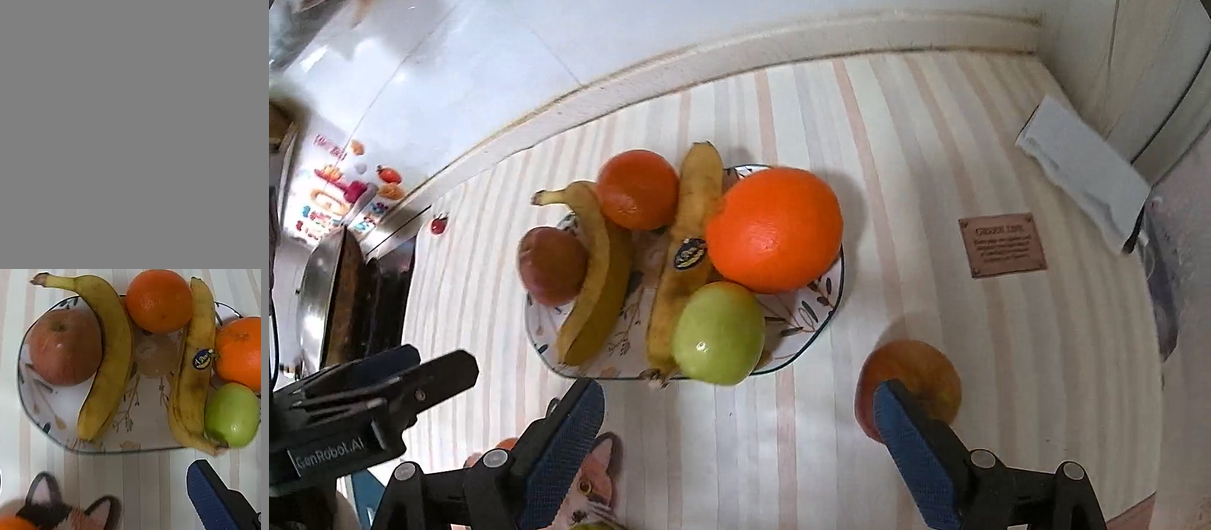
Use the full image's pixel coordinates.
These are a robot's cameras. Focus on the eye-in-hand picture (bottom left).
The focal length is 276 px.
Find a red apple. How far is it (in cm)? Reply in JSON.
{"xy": [65, 347], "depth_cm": 21.4}
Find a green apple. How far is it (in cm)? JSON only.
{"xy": [232, 414], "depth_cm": 21.2}
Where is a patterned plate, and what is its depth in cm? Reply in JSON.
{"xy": [25, 406], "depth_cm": 24.4}
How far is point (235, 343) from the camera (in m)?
0.231
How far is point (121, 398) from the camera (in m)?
0.252
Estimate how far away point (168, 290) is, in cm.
22.5
